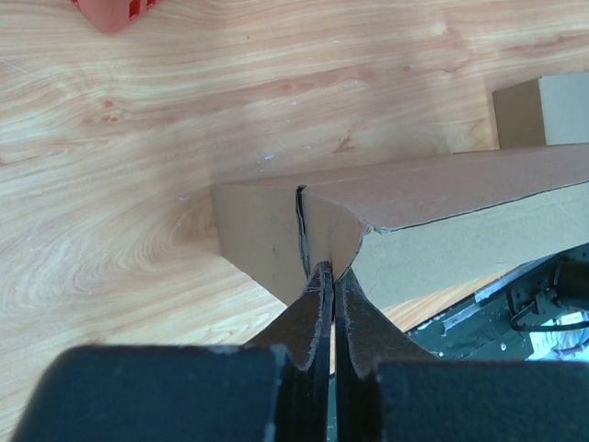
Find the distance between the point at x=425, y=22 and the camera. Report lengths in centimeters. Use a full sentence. In camera coordinates, the point at x=425, y=22 has a depth of 40.5cm.
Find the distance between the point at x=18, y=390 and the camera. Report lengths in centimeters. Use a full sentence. In camera coordinates, the point at x=18, y=390 has a depth of 29.0cm.
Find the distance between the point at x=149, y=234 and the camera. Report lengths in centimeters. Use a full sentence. In camera coordinates, the point at x=149, y=234 has a depth of 31.6cm.
